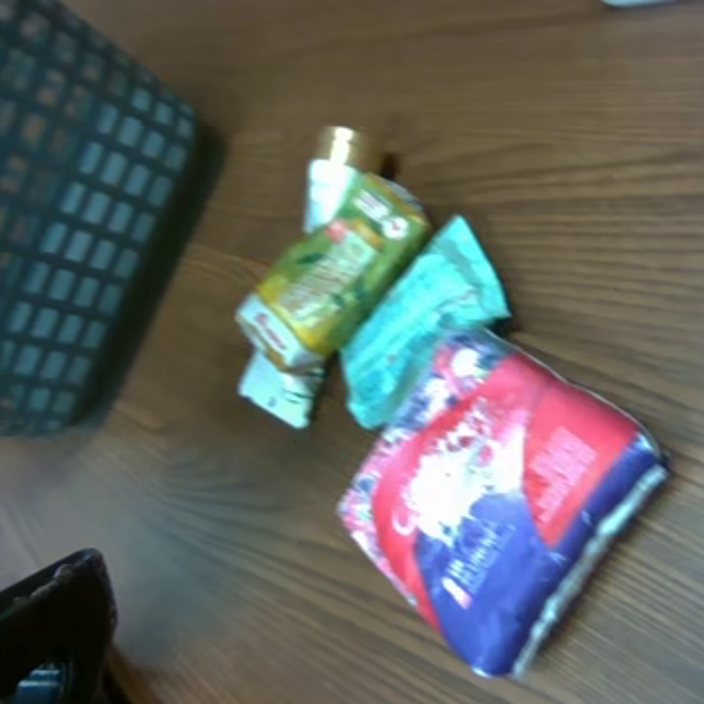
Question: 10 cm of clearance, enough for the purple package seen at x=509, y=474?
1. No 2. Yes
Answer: 1

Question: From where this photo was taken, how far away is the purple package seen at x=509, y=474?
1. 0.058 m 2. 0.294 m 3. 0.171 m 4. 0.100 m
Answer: 2

